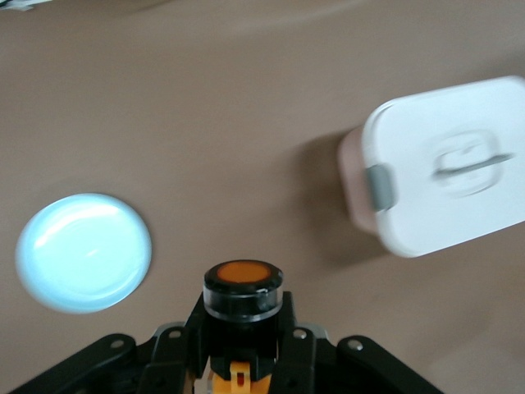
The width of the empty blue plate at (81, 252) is 20.8cm.
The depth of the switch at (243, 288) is 13.0cm.
